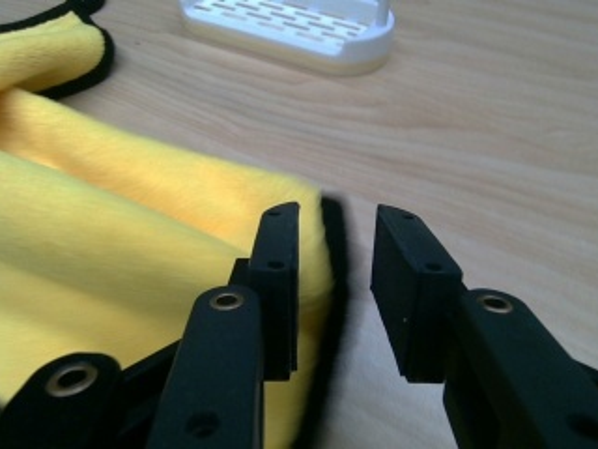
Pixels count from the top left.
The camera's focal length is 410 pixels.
Q: Depth estimate for the point at x=191, y=133, please. In inches, please.
A: about 9.2 inches
Q: Tell me which of the point at x=150, y=163 and the point at x=531, y=43 is more distant from the lens.
A: the point at x=531, y=43
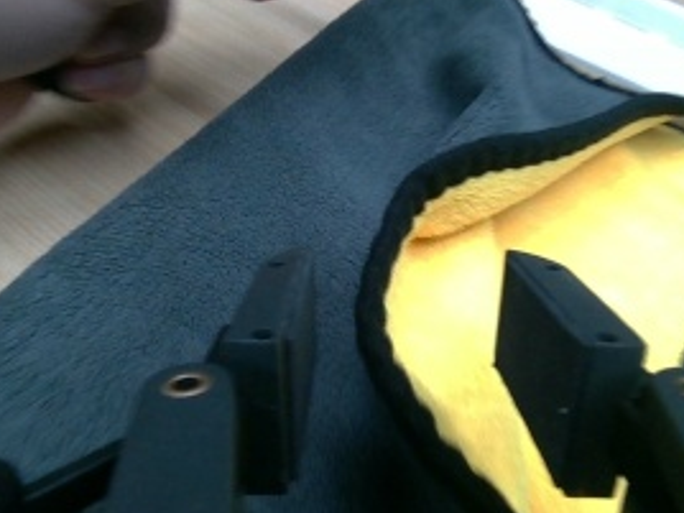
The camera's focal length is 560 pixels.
Q: Depth estimate for the point at x=447, y=21, please. In inches, please.
A: about 9.8 inches
Q: Tell me which of the point at x=463, y=343 and the point at x=276, y=376 is more distant from the lens.
A: the point at x=463, y=343
